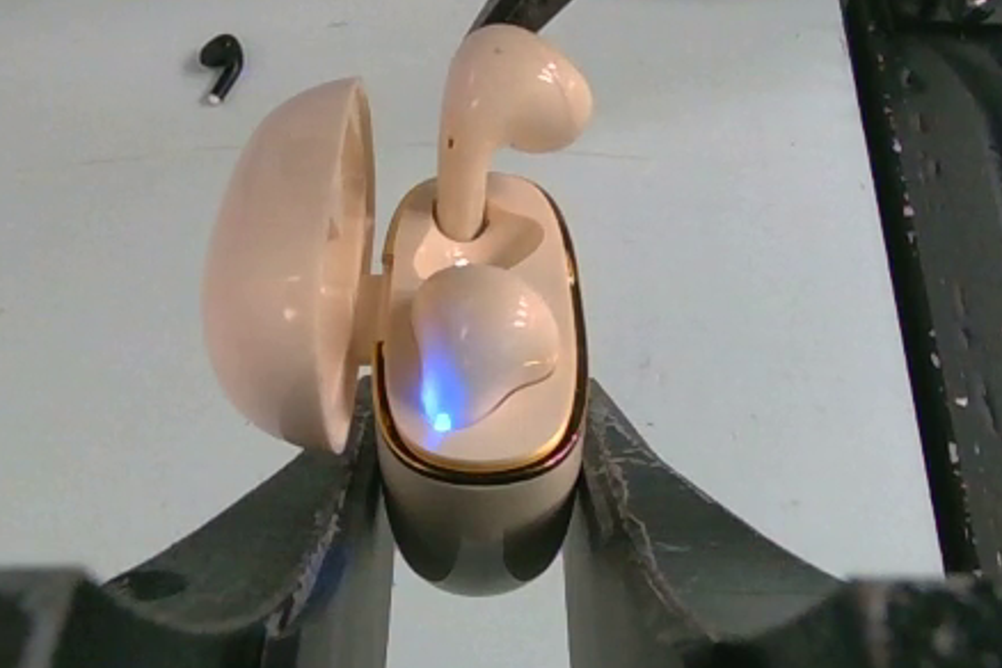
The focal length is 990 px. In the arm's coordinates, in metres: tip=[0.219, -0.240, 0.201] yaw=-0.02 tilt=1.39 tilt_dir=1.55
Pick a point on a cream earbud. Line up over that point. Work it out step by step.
Cream earbud: at (481, 316)
Spot straight below the gripper: (488, 404)
Gap right in the picture ~ -0.001 m
Gap up in the picture ~ -0.011 m (as if seen from straight overhead; perspective puts the point's pixel above the landing spot)
Picture right, in the arm's axes = (cos(yaw), sin(yaw)) = (cos(-0.02), sin(-0.02)) = (1.000, -0.020)
Picture up, in the arm's axes = (-sin(yaw), cos(yaw)) = (0.020, 1.000)
Move = gap right * picture right + gap up * picture up = -0.001 * (1.000, -0.020) + (-0.011) * (0.020, 1.000) = (-0.001, -0.011) m
Goal = tip + move = (0.219, -0.240) + (-0.001, -0.011) = (0.218, -0.251) m
Length of the move = sqrt((-0.001)**2 + (-0.011)**2) = 0.011 m
Lined up to begin with (within 0.02 m)? 0.011 < 0.02, so yes
